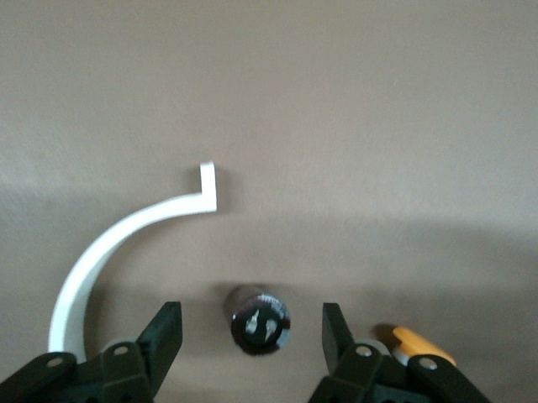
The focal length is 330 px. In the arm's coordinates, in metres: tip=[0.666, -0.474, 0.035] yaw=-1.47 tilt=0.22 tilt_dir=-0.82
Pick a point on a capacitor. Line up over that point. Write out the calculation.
Capacitor: at (261, 322)
Going straight down, the gripper lands at: (251, 328)
Error right in the image: about 0.003 m
Error up in the image: about 0.007 m
Image right, in the arm's axes = (cos(yaw), sin(yaw)) = (cos(-1.47), sin(-1.47)) = (0.101, -0.995)
Image up, in the arm's axes = (-sin(yaw), cos(yaw)) = (0.995, 0.101)
Move = error right * image right + error up * image up = 0.003 * (0.101, -0.995) + 0.007 * (0.995, 0.101) = (0.007, -0.002) m
Target = tip + move = (0.666, -0.474) + (0.007, -0.002) = (0.673, -0.476) m
Distance to move = sqrt(0.007^2 + (-0.002)^2) = 0.007 m
Lined up before moving (within 0.02 m)? 0.007 < 0.02, so yes
